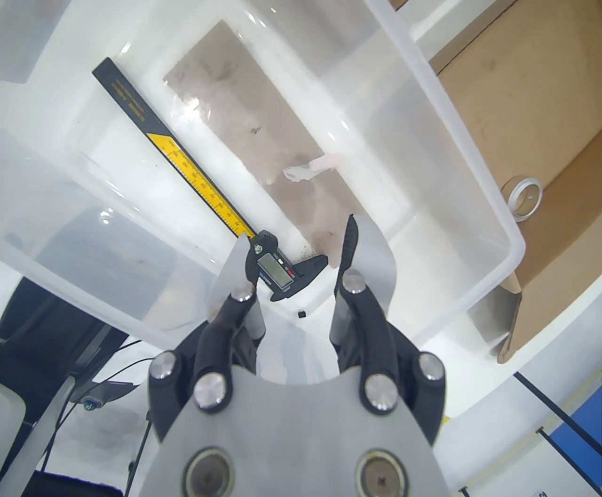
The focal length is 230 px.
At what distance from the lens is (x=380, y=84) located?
178mm

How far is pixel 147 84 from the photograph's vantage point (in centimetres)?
15.3

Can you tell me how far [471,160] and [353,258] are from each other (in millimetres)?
83

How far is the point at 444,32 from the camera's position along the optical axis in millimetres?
169

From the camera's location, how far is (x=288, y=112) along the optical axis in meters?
0.175

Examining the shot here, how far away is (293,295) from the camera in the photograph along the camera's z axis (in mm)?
228

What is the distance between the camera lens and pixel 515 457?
220.7cm

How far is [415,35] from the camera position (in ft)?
0.549

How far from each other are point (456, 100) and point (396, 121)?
60 mm

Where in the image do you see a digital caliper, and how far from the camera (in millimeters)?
(277,270), 211 millimeters

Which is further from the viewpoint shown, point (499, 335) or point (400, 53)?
point (499, 335)

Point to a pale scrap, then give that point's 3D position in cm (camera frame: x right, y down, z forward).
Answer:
[310,169], at (0.9, -6.1, 19.4)

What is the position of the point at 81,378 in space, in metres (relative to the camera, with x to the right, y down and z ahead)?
(-0.648, 0.408, 0.611)

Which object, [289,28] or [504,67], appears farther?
[504,67]

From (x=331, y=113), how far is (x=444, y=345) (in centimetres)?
35.0

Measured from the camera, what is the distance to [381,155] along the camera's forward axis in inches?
7.86

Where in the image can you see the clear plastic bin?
(470, 179)

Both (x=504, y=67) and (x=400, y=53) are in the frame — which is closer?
(x=400, y=53)

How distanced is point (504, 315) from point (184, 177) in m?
0.457

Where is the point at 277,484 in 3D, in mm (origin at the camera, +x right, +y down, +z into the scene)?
(-5, 50, 43)
